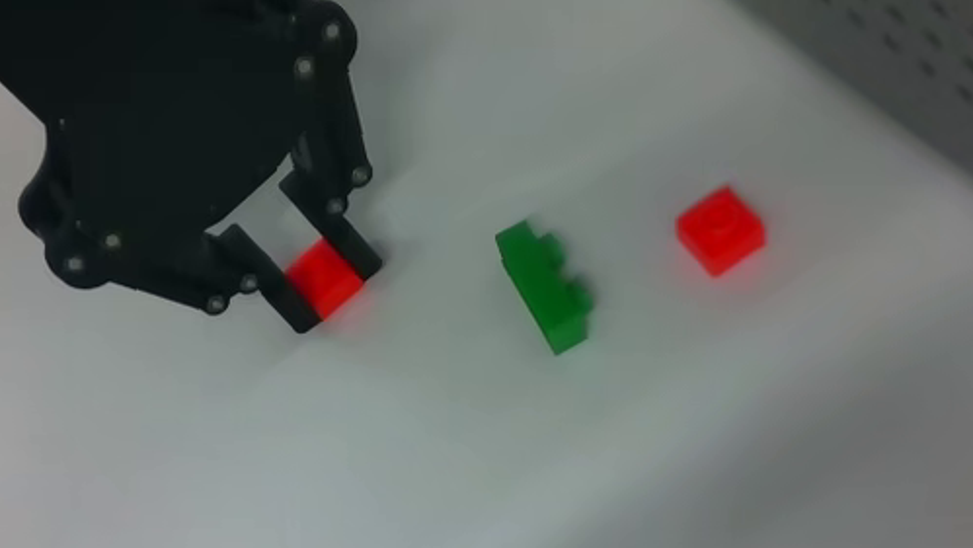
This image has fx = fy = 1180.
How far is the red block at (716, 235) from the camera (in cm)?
27.9
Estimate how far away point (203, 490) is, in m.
0.32
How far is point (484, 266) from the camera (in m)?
0.32
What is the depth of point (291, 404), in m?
0.32
